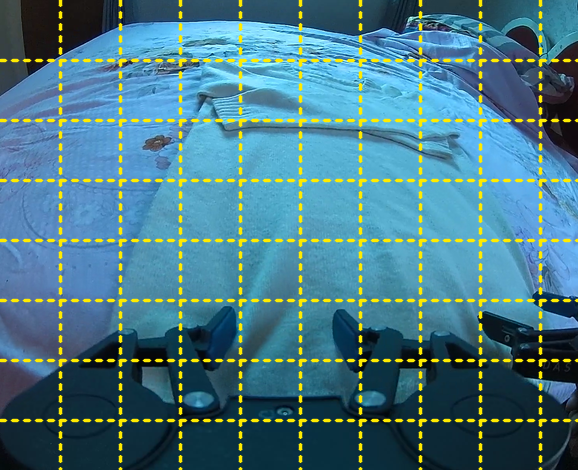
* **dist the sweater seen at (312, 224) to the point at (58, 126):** 376 mm
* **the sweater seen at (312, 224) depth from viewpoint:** 214 mm
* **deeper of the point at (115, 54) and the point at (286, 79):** The point at (115, 54)
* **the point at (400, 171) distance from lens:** 296 mm
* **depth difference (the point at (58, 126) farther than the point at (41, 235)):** 123 mm
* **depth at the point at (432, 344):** 83 mm
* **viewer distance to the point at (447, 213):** 264 mm
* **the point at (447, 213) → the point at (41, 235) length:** 368 mm
